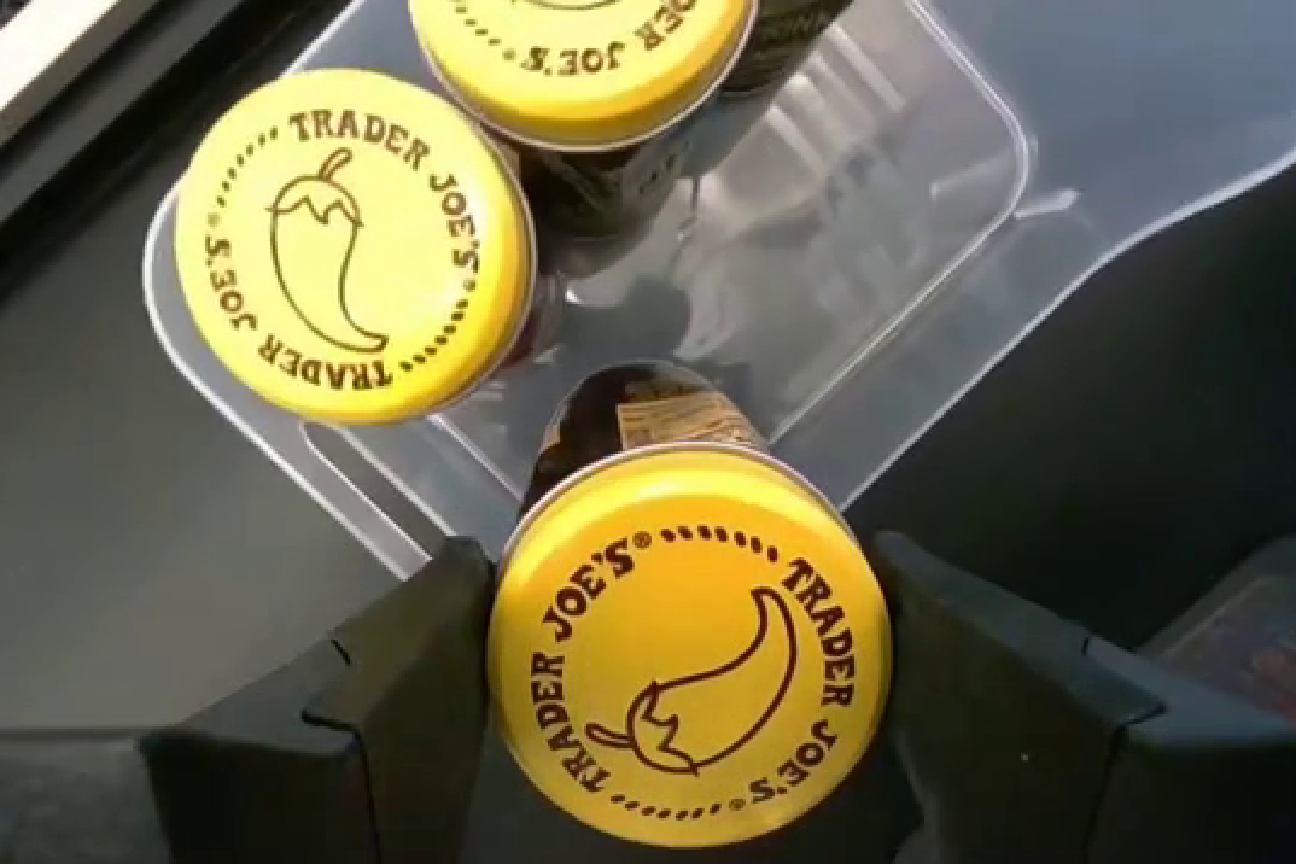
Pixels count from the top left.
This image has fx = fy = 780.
From which side of the photo should a sideways-moving cover start so that the yellow cap at (x=358, y=266) stays visible longer than the yellow-capped jar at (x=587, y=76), right or left? right
If this photo were turned upside down, which would then appear higher in it: the yellow cap at (x=358, y=266) or the yellow-capped jar? the yellow cap
Reading this photo left to right like a line of text, which comes first, the yellow-capped jar or the yellow cap at (x=358, y=266)? the yellow cap
